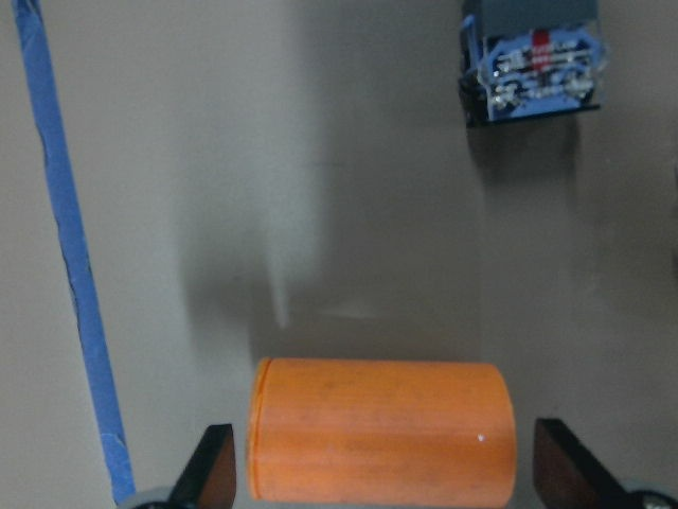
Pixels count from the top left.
Operator: Compute the depth of point [156, 438] in camera coordinates.
Robot: ~0.192 m
Operator: Can you tell how far point [592, 58] is from the camera?
Robot: ~0.142 m
Operator: From this vantage point, how far off is the plain orange cylinder near [380, 424]?
Robot: ~0.147 m
Operator: Check whether the distance from the camera to point [219, 44] exceeds 0.07 m. Reply YES or NO.
Robot: YES
Operator: please estimate depth for point [386, 255]
Robot: ~0.178 m
